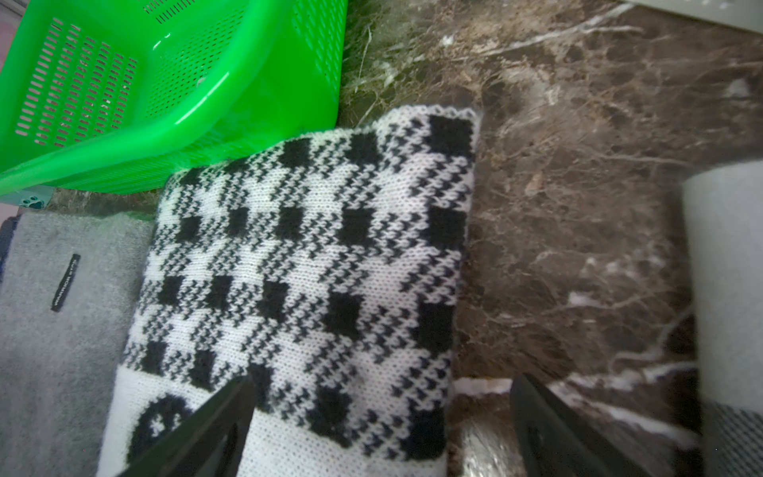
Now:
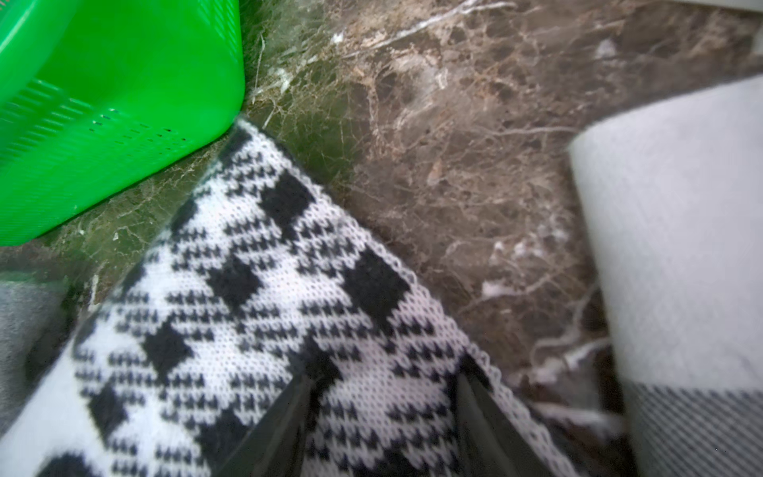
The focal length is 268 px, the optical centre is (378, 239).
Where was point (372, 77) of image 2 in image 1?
[480, 83]
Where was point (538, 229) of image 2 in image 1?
[634, 253]
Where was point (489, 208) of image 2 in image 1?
[586, 225]
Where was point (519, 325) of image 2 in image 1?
[601, 336]
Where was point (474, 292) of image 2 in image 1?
[560, 299]
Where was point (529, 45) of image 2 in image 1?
[651, 73]
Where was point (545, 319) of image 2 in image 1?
[629, 335]
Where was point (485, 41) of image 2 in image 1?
[604, 63]
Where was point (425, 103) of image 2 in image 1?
[532, 116]
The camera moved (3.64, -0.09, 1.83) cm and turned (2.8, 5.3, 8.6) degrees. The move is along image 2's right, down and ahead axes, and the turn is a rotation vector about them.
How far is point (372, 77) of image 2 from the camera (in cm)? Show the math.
Match in image 1: (480, 83)
Lens distortion: small, but non-square pixels can throw off triangulation
Estimated depth ≈ 15.3 cm
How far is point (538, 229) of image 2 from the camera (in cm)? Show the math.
Match in image 1: (634, 253)
Lens distortion: small
Without the rotation = (634, 253) rotated by (-2.8, -5.3, -8.6) degrees = (591, 231)
Disparity in x = 591 - 538 = 53 px
Pixels from centre = 591 - 378 = 213 px
Depth = (focal length * move right - pixels from centre * move ahead) / disparity = (268 * 3.64 - 213 * 1.83) / 53 = (975.52 - 389.79) / 53 = 585.73 / 53 = 11.1 cm
